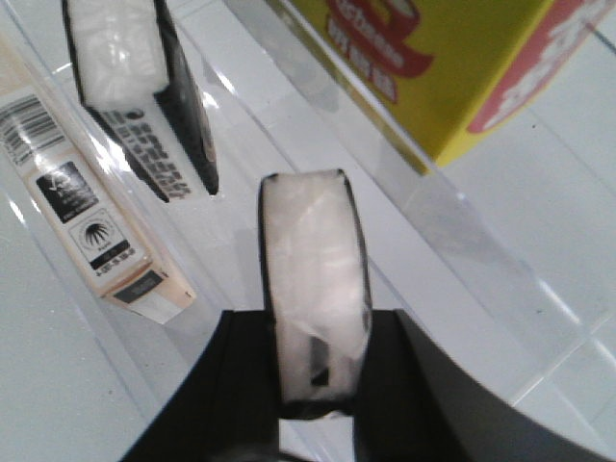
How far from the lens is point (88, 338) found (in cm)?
24.8

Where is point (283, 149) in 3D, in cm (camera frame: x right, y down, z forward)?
(-1.3, -4.2, 28.6)

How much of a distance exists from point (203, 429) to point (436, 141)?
0.08 meters

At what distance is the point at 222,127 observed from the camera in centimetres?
29.0

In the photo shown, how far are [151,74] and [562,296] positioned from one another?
9.62 inches

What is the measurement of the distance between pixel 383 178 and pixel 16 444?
0.22 m

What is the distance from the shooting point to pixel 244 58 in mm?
307

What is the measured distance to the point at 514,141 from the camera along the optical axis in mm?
296

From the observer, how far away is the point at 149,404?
0.24 meters

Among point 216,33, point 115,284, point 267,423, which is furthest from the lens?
point 216,33

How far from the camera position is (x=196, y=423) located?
0.08 meters

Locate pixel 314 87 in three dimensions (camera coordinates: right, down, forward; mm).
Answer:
(3, -39, 141)

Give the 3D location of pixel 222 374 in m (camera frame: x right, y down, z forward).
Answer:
(-0.015, 0.029, 0.089)

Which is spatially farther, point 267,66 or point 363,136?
point 267,66

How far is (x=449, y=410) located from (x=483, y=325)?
19.9cm

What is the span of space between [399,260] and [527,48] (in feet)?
0.65

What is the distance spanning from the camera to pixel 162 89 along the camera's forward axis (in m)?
0.13

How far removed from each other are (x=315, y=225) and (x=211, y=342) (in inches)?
1.30

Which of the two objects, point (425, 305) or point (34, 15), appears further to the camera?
point (34, 15)

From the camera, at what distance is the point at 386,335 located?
10.2 centimetres

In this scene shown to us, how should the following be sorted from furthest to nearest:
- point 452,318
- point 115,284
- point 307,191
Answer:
point 452,318, point 115,284, point 307,191

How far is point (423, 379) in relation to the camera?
8.5 centimetres
